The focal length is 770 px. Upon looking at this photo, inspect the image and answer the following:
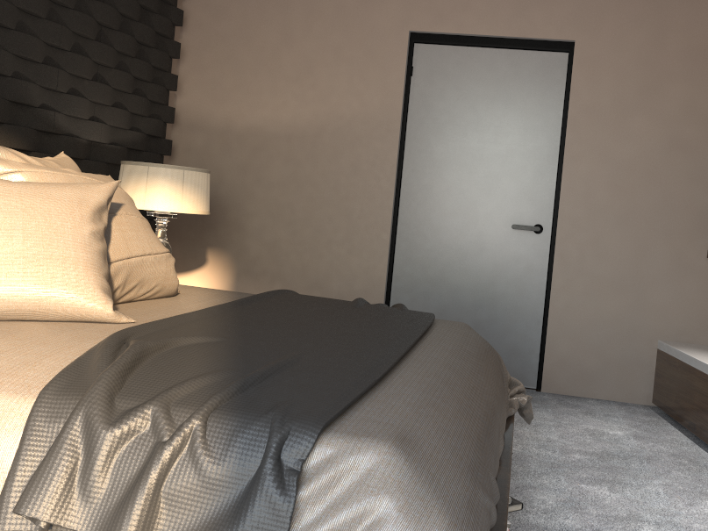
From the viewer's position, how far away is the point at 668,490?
116 inches

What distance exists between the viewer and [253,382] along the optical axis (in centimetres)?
157

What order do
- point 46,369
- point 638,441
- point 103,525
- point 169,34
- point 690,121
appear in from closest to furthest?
point 103,525 < point 46,369 < point 638,441 < point 690,121 < point 169,34

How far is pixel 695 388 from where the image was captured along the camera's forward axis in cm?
378

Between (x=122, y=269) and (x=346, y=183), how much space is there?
2.56 m

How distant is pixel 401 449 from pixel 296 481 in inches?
7.6

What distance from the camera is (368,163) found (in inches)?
186

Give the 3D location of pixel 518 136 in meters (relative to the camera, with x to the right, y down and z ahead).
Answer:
(0.99, -0.78, 4.56)

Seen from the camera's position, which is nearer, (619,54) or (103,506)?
(103,506)

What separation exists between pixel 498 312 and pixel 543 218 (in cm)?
63

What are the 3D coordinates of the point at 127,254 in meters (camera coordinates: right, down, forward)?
(-0.67, -0.04, 2.37)

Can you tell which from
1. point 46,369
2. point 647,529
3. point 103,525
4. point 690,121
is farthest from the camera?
point 690,121

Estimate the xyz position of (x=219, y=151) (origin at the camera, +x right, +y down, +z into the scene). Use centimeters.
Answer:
(-84, -72, 496)

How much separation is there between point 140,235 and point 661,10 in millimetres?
3333

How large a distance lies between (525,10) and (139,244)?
9.82 ft

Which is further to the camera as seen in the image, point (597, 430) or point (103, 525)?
point (597, 430)

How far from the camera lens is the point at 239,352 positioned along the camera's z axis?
1778 mm

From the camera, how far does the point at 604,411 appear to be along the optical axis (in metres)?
4.18

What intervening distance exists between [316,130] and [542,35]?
1.49 meters

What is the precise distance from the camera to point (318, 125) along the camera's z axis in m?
4.80

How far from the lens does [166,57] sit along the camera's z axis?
4.65m

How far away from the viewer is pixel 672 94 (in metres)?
4.29

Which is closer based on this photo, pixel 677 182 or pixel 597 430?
pixel 597 430
